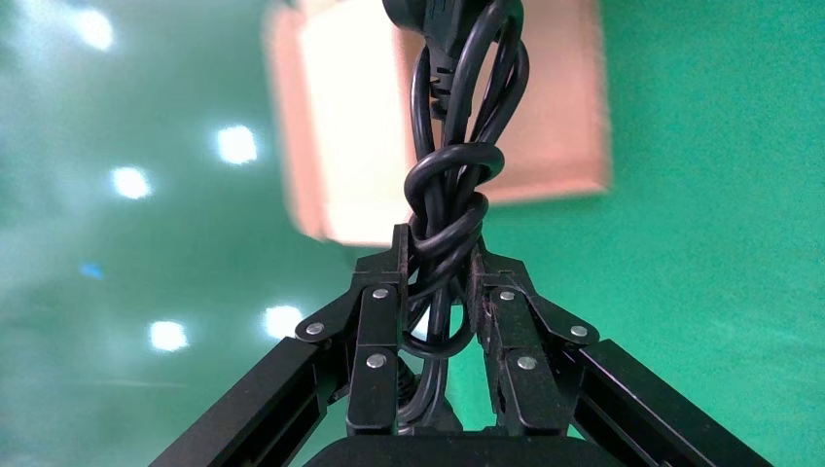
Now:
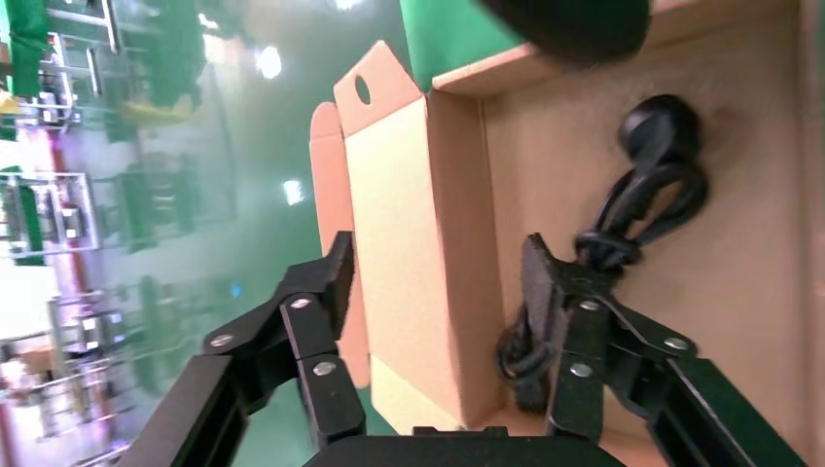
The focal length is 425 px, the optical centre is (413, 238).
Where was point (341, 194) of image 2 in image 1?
[299, 69]
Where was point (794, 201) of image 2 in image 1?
[592, 37]
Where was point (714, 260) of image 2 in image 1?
[559, 74]
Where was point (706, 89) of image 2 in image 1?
out of view
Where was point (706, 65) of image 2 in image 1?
out of view
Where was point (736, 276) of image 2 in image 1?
[569, 81]
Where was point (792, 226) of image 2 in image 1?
[592, 49]
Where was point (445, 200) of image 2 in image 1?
[403, 48]
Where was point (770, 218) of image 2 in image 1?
[583, 47]
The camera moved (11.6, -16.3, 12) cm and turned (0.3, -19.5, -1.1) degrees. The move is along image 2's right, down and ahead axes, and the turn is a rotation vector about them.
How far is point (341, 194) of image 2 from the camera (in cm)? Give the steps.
Same point in image 1: (299, 69)
Lens distortion: small
Corrected for the turn = (299, 69) rotated by (-0.3, 19.5, 1.1) degrees = (450, 76)
Shift in y = 76 − 194 = -118 px
Pixels from centre = 76 − 238 = -162 px
Depth = (focal length × move down − pixels from centre × move ahead) ÷ shift = (425 × (-16.3) − (-162) × 12) ÷ (-118) = (-6927.5 − (-1944)) ÷ (-118) = -4983.5 ÷ (-118) = 42.2 cm
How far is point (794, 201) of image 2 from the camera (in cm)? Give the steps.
Same point in image 1: (592, 37)
Lens distortion: small
Corrected for the turn = (592, 37) rotated by (-0.3, 19.5, 1.1) degrees = (805, -4)
Shift in y = -4 − 201 = -205 px
Pixels from centre = -4 − 238 = -242 px
Depth = (focal length × move down − pixels from centre × move ahead) ÷ shift = (425 × (-16.3) − (-242) × 12) ÷ (-205) = (-6927.5 − (-2904)) ÷ (-205) = -4023.5 ÷ (-205) = 19.6 cm
